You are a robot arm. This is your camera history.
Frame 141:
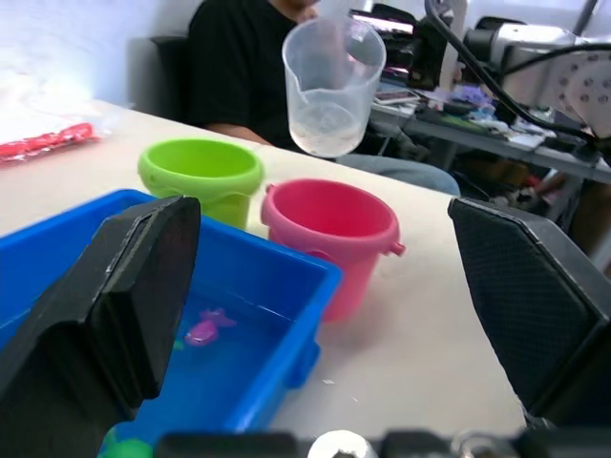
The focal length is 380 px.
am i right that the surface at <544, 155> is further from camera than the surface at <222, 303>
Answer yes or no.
yes
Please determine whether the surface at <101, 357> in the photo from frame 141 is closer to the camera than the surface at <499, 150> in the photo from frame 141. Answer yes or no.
yes
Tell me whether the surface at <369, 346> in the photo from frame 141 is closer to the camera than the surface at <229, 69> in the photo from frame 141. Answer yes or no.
yes
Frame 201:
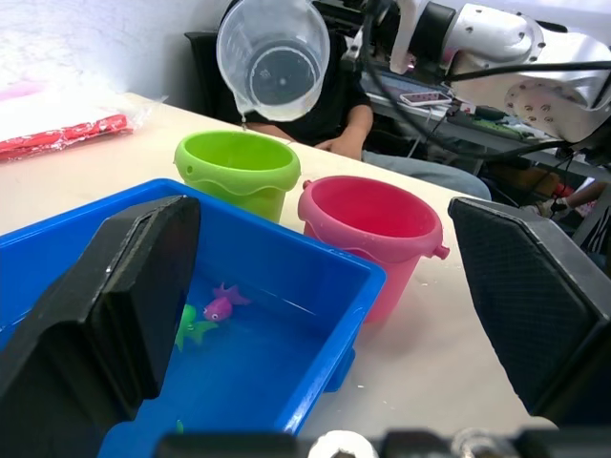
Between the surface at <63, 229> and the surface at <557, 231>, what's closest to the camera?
the surface at <557, 231>
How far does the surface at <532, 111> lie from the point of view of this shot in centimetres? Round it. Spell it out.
twenty-nine centimetres
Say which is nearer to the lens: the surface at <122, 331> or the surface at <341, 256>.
the surface at <122, 331>
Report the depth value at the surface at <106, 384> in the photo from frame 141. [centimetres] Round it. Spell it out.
six centimetres
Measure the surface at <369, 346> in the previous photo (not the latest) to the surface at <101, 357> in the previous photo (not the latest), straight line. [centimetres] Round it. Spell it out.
twenty-seven centimetres
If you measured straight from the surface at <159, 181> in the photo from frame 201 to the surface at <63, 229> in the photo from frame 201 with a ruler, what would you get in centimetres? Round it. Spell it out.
eight centimetres
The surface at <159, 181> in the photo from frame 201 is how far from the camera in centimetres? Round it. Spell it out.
twenty-nine centimetres
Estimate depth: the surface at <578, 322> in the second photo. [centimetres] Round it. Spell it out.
six centimetres
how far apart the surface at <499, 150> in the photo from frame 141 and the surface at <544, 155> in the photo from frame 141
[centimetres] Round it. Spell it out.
eleven centimetres
